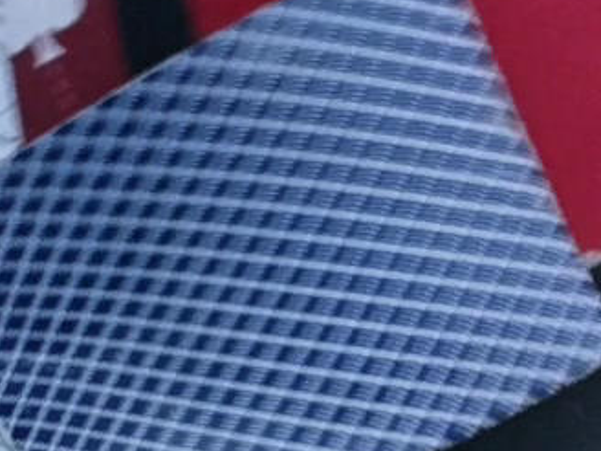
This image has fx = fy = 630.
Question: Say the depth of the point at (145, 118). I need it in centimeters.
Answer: ~7.5 cm.

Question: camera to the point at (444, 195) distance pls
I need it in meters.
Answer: ~0.079 m.

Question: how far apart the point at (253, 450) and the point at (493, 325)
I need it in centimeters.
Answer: ~3.6 cm.

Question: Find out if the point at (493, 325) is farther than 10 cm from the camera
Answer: No.

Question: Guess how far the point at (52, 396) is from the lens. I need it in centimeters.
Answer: ~8.1 cm.

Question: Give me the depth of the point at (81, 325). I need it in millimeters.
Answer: ~79 mm.

